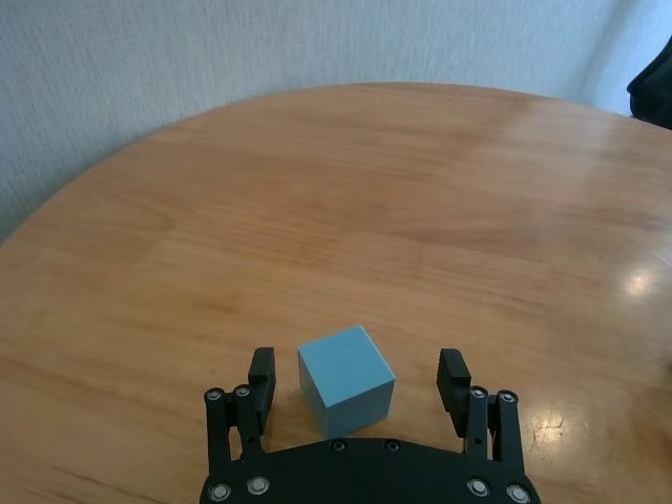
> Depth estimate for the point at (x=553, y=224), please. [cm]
approx. 28.4 cm
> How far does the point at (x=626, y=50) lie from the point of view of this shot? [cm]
approx. 151.1 cm
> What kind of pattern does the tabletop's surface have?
Wood grain
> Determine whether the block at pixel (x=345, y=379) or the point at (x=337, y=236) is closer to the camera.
the block at pixel (x=345, y=379)
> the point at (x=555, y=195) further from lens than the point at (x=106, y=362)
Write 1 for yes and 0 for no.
1
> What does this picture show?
A light blue cube sits on a wooden table between the two open fingers of a black gripper, with a pale wall behind.
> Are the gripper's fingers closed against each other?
No, they're open.
